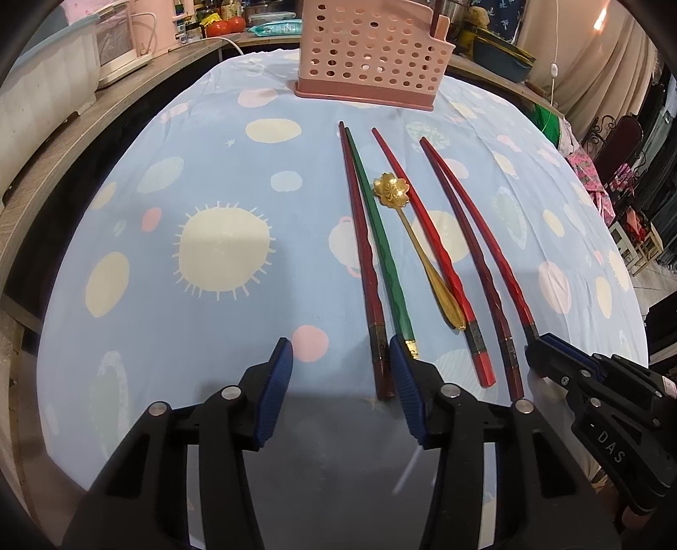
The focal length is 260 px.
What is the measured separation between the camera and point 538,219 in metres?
0.198

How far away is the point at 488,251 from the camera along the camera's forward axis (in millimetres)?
168

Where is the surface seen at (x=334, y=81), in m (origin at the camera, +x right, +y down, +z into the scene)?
(-0.005, -0.222, 0.240)

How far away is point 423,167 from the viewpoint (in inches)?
8.11

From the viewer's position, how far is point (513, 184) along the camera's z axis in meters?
0.219

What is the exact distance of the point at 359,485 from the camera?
0.300 feet

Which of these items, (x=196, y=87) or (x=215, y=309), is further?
(x=196, y=87)

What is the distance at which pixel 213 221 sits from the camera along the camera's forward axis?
0.154 m

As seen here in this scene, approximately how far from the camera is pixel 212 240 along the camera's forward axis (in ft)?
0.483

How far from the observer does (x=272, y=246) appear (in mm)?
150

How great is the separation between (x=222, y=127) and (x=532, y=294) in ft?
1.013

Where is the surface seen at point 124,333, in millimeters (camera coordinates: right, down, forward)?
(-126, 34, 111)

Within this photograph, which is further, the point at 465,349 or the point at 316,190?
the point at 316,190

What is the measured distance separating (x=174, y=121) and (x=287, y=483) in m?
0.343

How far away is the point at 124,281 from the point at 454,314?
206 millimetres

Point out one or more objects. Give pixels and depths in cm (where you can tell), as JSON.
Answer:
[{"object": "gold flower spoon", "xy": [415, 237], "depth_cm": 16.5}, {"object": "white bin", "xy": [47, 97]}, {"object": "pink perforated utensil basket", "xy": [372, 55], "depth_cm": 21.2}]

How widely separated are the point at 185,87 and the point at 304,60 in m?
0.285

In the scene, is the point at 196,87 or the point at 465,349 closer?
the point at 465,349
